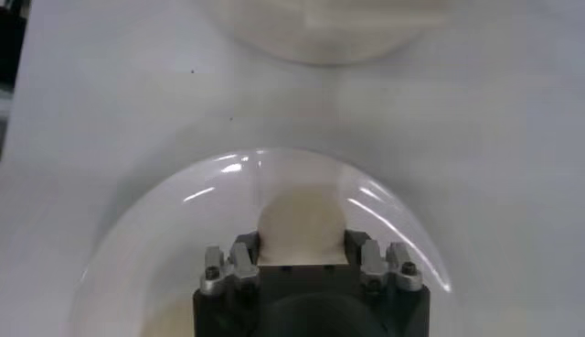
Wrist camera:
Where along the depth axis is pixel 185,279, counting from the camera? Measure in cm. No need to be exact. 27
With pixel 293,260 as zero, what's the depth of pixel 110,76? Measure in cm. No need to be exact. 7
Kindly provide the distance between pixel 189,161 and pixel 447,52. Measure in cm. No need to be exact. 29
